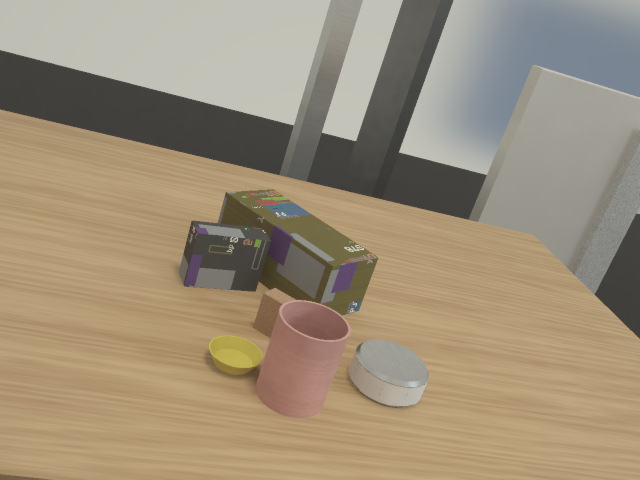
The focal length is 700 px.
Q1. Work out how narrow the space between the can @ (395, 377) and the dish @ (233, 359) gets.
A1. 10cm

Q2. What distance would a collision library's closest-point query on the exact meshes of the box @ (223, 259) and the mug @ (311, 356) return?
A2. 14cm

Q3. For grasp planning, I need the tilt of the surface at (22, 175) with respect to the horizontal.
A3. 0°

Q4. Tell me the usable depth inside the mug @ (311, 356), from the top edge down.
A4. 9cm

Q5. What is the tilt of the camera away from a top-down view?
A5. 68°

